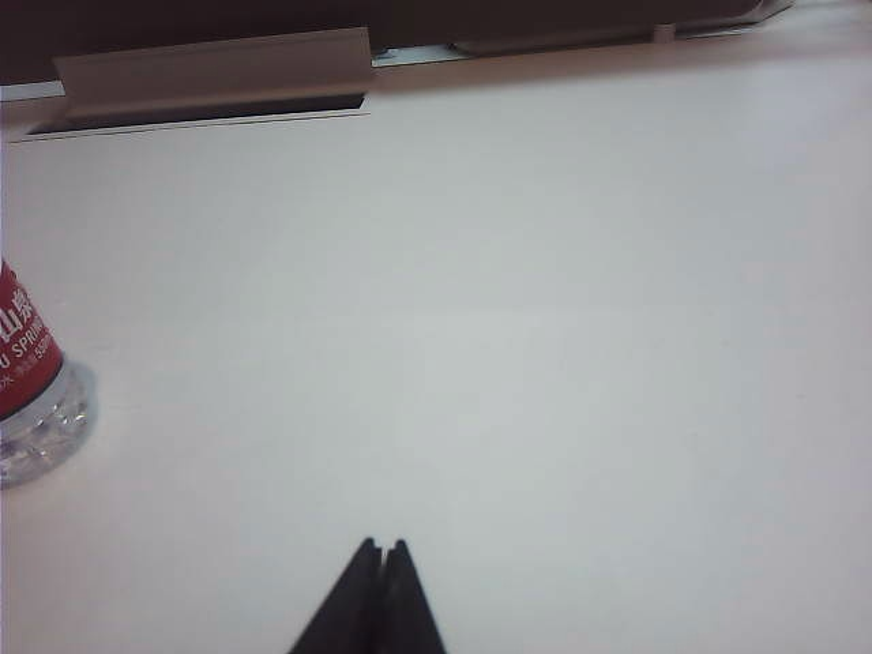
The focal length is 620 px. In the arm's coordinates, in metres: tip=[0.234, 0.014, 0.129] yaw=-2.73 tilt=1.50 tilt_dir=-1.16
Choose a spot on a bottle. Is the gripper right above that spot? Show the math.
Bottle: pixel (44, 395)
Going straight down, the gripper lands: below the picture
Offset right in the picture ≈ -0.174 m
Offset up in the picture ≈ 0.141 m
Picture right, in the arm's axes = (cos(yaw), sin(yaw)) = (cos(-2.73), sin(-2.73)) = (-0.916, -0.400)
Picture up, in the arm's axes = (-sin(yaw), cos(yaw)) = (0.400, -0.916)
Move = offset right × picture right + offset up × picture up = -0.174 × (-0.916, -0.400) + 0.141 × (0.400, -0.916) = (0.216, -0.060) m
Goal = tip + move = (0.234, 0.014) + (0.216, -0.060) = (0.450, -0.046) m
Length of the move = √(0.216² + (-0.060)²) = 0.224 m
Lined up (within 0.02 m)? 0.224 ≥ 0.02, so no
